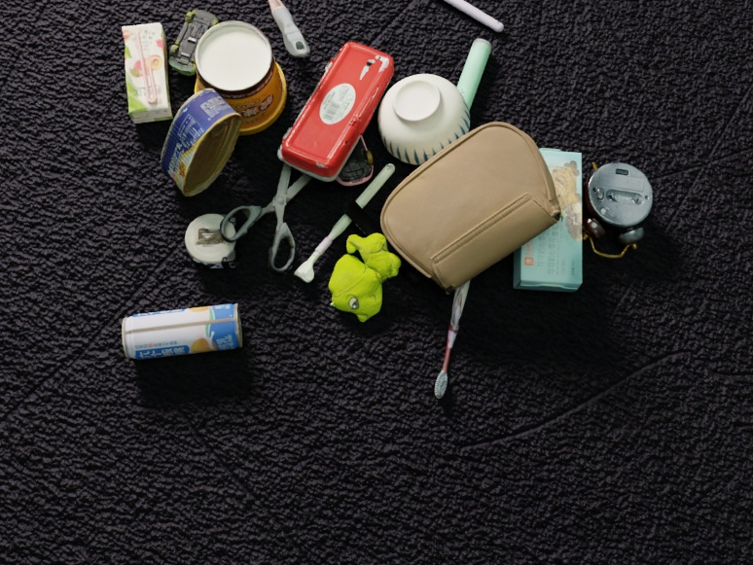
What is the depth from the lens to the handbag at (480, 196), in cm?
106.0
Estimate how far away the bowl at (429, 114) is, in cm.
111.3
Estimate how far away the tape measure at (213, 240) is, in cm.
109.3
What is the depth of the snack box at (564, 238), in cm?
110.1
